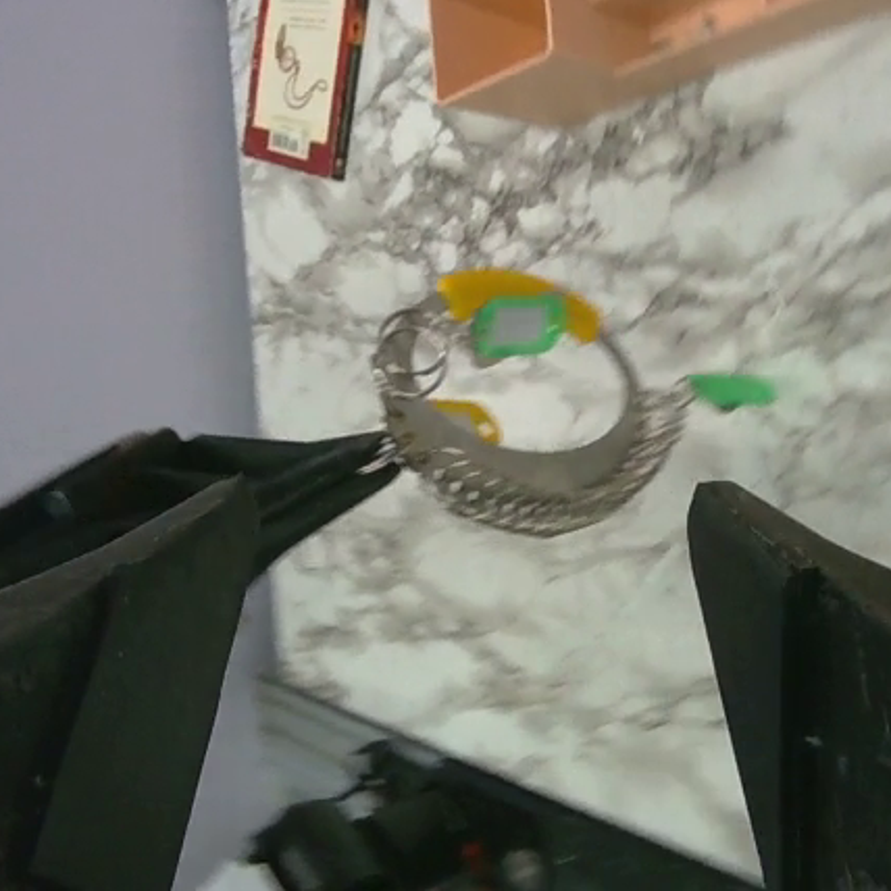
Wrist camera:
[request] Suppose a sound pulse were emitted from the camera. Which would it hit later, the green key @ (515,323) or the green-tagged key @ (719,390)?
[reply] The green-tagged key
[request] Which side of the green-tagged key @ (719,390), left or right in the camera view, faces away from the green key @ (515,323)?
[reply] Right
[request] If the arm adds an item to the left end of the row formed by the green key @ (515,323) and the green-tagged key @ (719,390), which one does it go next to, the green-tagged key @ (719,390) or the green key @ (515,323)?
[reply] The green key
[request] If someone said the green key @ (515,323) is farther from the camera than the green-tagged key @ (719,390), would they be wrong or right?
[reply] Wrong
